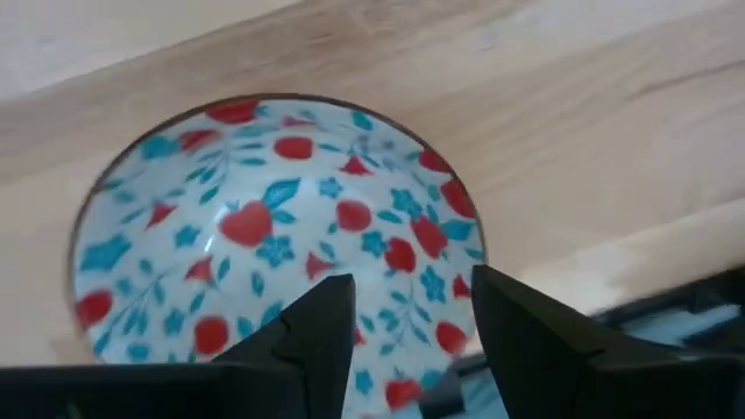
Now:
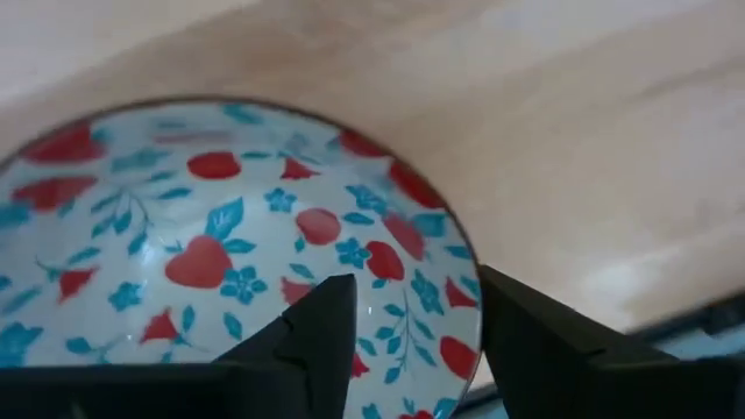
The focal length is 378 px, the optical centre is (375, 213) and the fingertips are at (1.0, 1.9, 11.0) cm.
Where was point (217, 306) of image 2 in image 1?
[249, 264]
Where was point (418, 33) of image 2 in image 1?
[457, 28]
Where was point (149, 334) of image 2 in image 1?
[191, 274]
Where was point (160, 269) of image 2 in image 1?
[216, 221]
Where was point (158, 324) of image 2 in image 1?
[200, 267]
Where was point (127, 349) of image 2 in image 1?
[174, 281]
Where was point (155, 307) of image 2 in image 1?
[202, 252]
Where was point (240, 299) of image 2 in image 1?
[270, 262]
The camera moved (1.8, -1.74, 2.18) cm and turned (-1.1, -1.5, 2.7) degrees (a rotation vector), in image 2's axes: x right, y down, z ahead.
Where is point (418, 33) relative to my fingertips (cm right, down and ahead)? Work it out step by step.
Match in image 1: (457, 28)
Lens distortion: small
Without the rotation = (457, 28) rotated by (1.1, 1.5, -2.7) degrees = (459, 14)
Shift in x = 459 - 418 = 41 px
Pixels from centre = 459 - 375 = 84 px
Depth = (focal length · move right - pixels from centre · move ahead) / shift = (378 · 1.8 - 84 · 2.18) / 41 = (680.4 - 183.12) / 41 = 497.28 / 41 = 12.1 cm
Right of the camera = (x - centre x) · depth / focal length = (418 - 375) · 12.1 / 378 = 1.4 cm
Down from the camera = (y - centre y) · depth / focal length = (33 - 213) · 12.1 / 378 = -5.8 cm
From the fingertips = (right, down, depth) - fingertips = (1.4, -5.8, 12.1) - (1.0, 1.9, 11.0) = (0.4, -7.7, 1.1) cm
If I closed now, would that point be between the fingertips? no
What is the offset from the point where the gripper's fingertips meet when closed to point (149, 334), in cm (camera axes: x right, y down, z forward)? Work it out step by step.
Match in image 1: (191, 274)
Lens distortion: small
Without the rotation = (191, 274) rotated by (1.1, 1.5, -2.7) degrees = (206, 274)
Shift in y = 274 - 334 = -60 px
Pixels from centre = 274 - 213 = 61 px
Depth = (focal length · move down - pixels from centre · move ahead) / shift = (378 · (-1.74) - 61 · 2.18) / (-60) = (-657.72 - 132.98) / (-60) = -790.7 / (-60) = 13.2 cm
Right of the camera = (x - centre x) · depth / focal length = (149 - 375) · 13.2 / 378 = -7.9 cm
Down from the camera = (y - centre y) · depth / focal length = (334 - 213) · 13.2 / 378 = 4.2 cm
From the fingertips = (right, down, depth) - fingertips = (-7.9, 4.2, 13.2) - (1.0, 1.9, 11.0) = (-8.9, 2.3, 2.2) cm
If I closed now, would that point be between the fingertips? no
